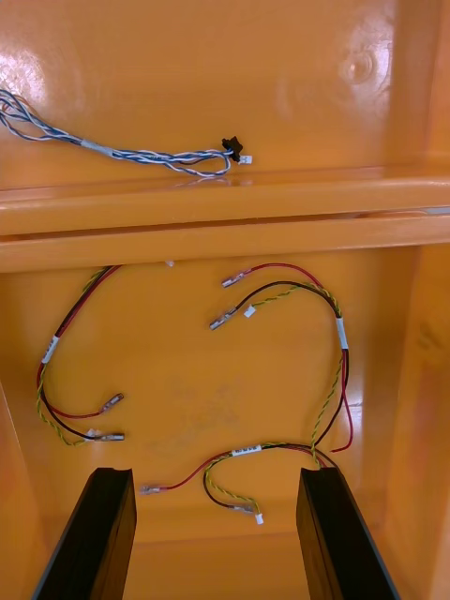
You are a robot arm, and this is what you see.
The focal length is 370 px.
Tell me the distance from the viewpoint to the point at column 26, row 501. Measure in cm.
30 cm.
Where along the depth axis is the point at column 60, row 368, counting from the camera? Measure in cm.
27 cm.
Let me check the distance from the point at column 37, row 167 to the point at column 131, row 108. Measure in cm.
7 cm.
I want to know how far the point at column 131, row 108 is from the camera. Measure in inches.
8 in.
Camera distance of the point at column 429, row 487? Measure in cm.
26 cm.
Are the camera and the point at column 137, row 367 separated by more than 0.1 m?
Yes.
